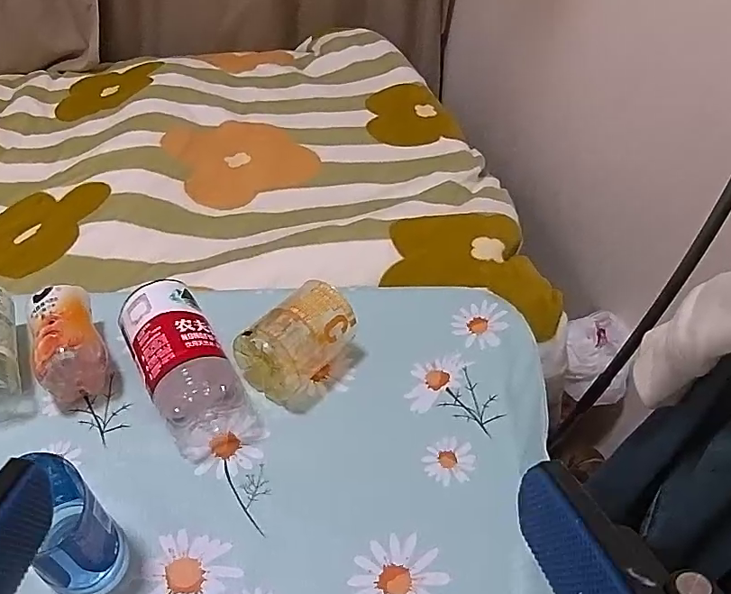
The estimated depth of the spot at pixel [538, 179] from the camera is 1101 millimeters.
Ranking the spot at pixel [6, 379] and the spot at pixel [560, 1] by depth, the farther comes out as the spot at pixel [560, 1].
The spot at pixel [560, 415] is at a depth of 775 millimeters.
In this photo, of the spot at pixel [692, 410] and the spot at pixel [520, 422], the one closer to the camera is the spot at pixel [692, 410].
The camera's distance to the spot at pixel [498, 436] comes out to 413 millimeters.
From the spot at pixel [538, 179] to the spot at pixel [520, 422] it is 804 millimeters.
